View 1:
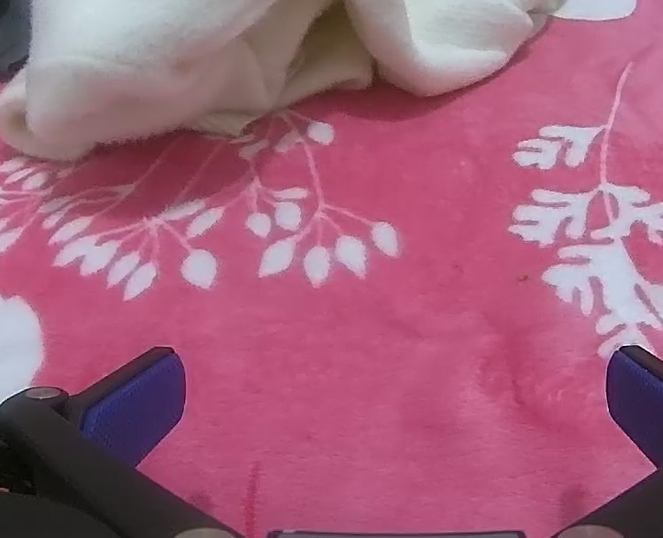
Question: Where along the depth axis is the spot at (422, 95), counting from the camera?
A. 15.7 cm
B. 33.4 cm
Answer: B. 33.4 cm

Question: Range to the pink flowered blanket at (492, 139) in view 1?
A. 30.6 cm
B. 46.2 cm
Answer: A. 30.6 cm

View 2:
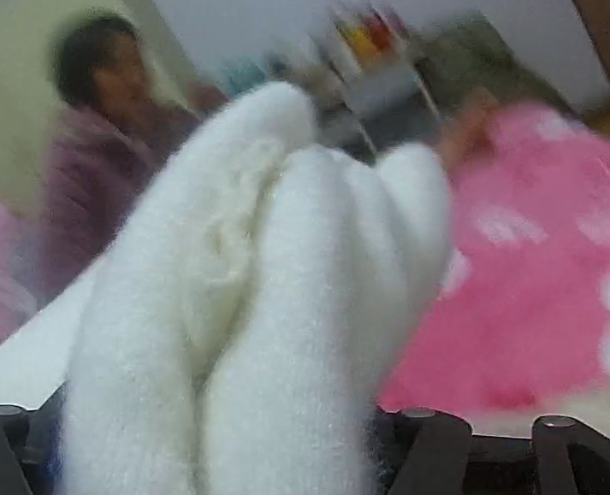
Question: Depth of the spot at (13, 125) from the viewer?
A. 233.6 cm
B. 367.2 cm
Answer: A. 233.6 cm

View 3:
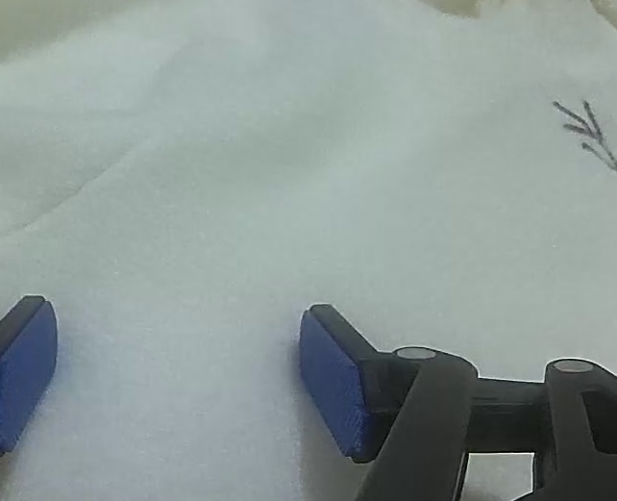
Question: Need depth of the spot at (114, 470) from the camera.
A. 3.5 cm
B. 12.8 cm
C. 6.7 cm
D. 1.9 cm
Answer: B. 12.8 cm

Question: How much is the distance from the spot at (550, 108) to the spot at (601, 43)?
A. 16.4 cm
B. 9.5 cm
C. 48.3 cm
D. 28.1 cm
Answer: B. 9.5 cm

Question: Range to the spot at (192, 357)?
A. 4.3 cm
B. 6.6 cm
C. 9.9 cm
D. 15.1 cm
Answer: D. 15.1 cm

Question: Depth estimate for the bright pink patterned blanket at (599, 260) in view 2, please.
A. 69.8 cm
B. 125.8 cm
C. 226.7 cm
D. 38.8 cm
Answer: A. 69.8 cm

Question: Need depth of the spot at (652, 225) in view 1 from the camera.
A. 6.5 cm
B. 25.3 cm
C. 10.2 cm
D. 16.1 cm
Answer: B. 25.3 cm

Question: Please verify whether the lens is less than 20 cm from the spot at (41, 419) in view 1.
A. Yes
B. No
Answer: A. Yes

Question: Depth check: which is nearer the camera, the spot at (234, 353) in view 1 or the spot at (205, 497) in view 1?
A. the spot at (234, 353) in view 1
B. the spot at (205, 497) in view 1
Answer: B. the spot at (205, 497) in view 1

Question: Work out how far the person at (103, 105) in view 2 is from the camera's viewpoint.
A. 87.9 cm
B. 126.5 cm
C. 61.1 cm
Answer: B. 126.5 cm

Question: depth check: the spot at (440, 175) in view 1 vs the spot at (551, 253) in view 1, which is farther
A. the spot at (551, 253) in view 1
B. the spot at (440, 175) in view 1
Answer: B. the spot at (440, 175) in view 1

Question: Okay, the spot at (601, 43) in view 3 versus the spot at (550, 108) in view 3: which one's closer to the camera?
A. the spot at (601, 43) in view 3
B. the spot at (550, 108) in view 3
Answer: B. the spot at (550, 108) in view 3

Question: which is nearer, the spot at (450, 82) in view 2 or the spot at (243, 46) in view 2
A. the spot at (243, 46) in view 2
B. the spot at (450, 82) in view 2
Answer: B. the spot at (450, 82) in view 2

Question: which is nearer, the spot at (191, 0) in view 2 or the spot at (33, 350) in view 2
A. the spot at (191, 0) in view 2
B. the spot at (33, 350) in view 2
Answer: B. the spot at (33, 350) in view 2

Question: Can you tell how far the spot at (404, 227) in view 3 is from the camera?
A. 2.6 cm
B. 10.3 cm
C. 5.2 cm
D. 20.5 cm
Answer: D. 20.5 cm

